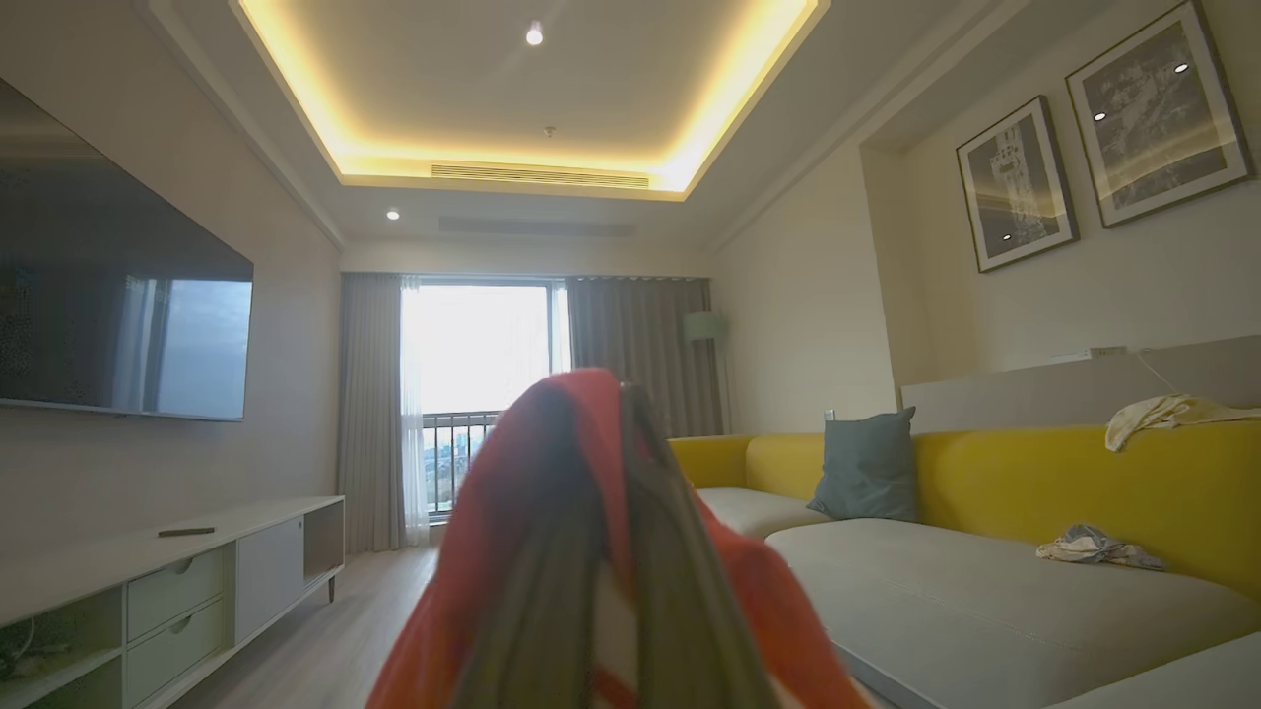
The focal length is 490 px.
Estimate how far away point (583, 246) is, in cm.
370.9
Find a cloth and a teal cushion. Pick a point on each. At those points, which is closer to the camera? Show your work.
Cloth: pixel (1084, 547), depth ≈ 106.8 cm
Teal cushion: pixel (869, 488), depth ≈ 175.2 cm
Depths: 106.8 < 175.2
Closer to the camera: cloth
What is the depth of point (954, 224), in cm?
214.6
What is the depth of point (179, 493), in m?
1.66
